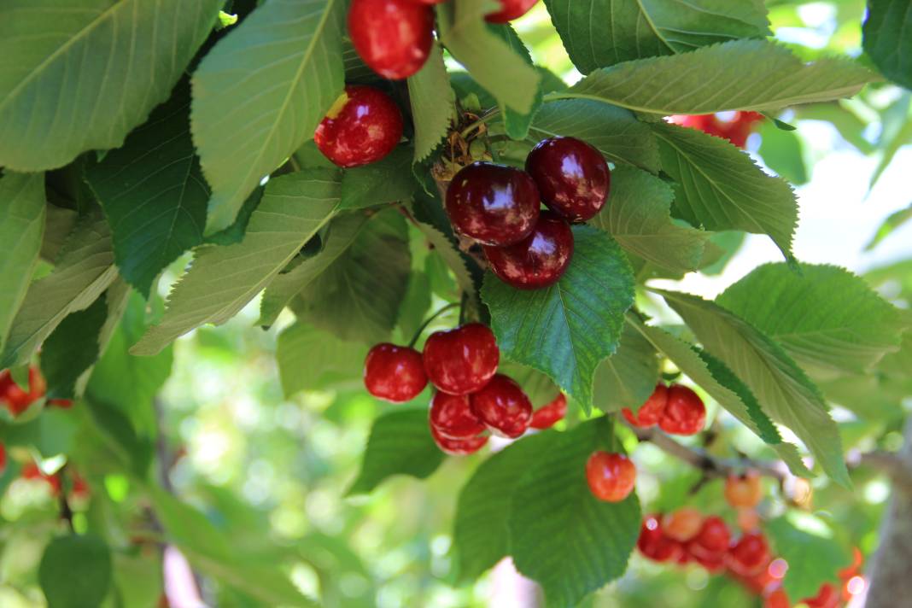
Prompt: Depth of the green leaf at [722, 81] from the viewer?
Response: Depth: 14.2 in.

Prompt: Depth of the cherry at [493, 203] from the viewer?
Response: Depth: 14.1 in.

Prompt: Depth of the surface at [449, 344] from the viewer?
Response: Depth: 16.8 in.

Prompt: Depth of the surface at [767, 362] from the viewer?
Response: Depth: 16.4 in.

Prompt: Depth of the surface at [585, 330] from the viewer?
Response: Depth: 14.5 in.

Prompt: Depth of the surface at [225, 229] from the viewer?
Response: Depth: 13.6 in.

